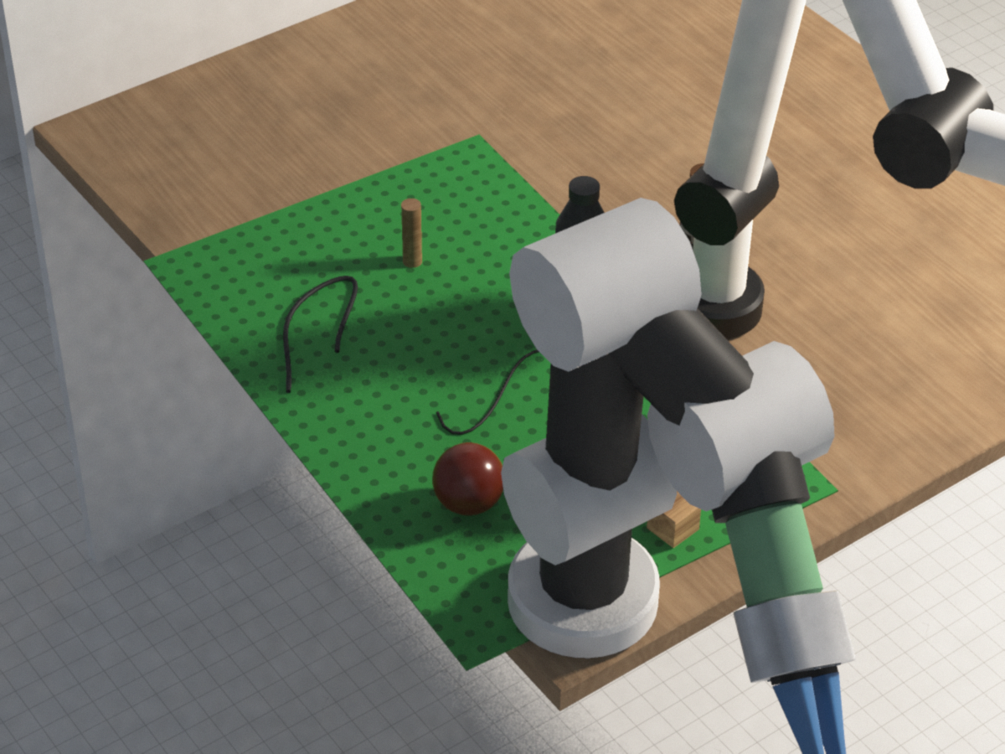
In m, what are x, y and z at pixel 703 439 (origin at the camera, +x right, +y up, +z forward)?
(0.155, -0.048, 1.792)

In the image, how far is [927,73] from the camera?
189.2cm

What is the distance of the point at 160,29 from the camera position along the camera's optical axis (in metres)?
2.581

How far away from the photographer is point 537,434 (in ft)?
7.246

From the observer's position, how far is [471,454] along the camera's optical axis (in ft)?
6.873

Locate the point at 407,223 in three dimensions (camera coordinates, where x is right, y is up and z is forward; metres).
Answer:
(-0.096, 0.155, 2.343)

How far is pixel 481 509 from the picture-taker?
2.104 metres

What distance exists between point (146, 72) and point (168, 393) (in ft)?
1.603

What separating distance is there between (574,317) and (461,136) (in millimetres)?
850

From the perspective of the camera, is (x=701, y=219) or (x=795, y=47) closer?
(x=701, y=219)

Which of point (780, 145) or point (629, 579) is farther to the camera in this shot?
point (780, 145)

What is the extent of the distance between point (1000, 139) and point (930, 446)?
413mm

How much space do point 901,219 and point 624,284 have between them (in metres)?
0.789

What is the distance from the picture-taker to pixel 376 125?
2559 mm

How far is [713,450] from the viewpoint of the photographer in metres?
1.785

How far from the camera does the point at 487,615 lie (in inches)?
80.49

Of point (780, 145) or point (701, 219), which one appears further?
point (780, 145)

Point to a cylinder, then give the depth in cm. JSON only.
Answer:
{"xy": [411, 233], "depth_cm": 235.1}
